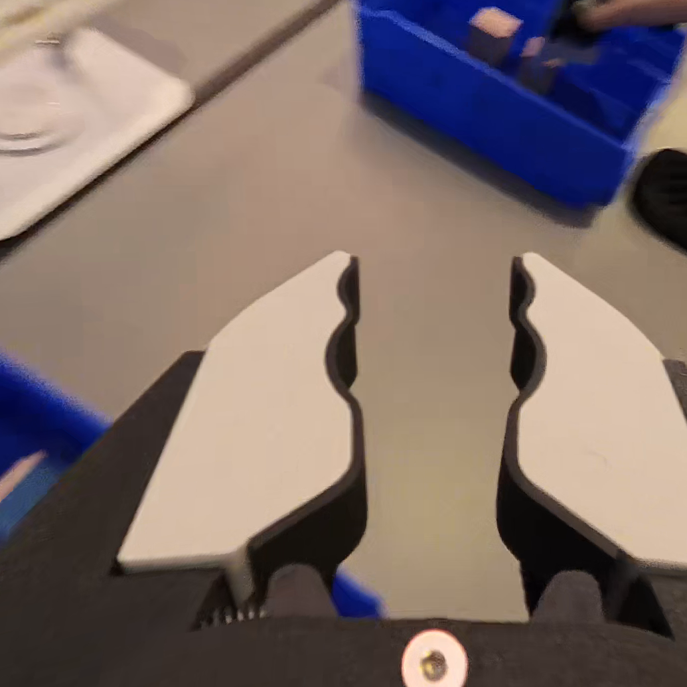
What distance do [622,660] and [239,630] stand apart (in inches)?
1.44

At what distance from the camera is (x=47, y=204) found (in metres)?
0.457

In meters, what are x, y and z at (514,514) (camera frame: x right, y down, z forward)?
(0.024, 0.023, 0.073)

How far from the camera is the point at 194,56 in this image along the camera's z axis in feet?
1.766

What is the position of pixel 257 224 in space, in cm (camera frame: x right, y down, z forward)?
(-6.6, -10.5, 46.4)

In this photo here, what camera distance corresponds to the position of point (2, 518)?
0.334 m

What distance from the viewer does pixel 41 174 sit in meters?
0.468

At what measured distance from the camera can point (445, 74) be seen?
0.449 m

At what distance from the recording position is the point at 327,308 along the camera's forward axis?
0.106m

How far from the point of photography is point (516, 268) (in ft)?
0.376

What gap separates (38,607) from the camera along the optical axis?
6.7 centimetres

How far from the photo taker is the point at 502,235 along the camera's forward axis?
47.2 centimetres

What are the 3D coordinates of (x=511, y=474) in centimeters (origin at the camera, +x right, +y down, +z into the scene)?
(2.4, 1.7, 7.2)
